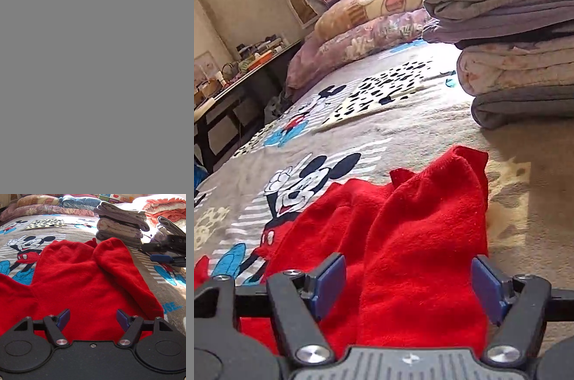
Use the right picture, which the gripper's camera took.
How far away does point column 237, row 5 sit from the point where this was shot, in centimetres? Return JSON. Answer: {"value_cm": 181.4}
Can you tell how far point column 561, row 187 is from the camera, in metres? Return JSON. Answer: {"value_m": 0.273}
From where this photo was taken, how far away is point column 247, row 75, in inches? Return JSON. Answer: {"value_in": 60.8}
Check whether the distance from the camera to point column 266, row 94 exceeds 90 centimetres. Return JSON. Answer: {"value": true}
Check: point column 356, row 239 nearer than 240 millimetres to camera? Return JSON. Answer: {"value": false}
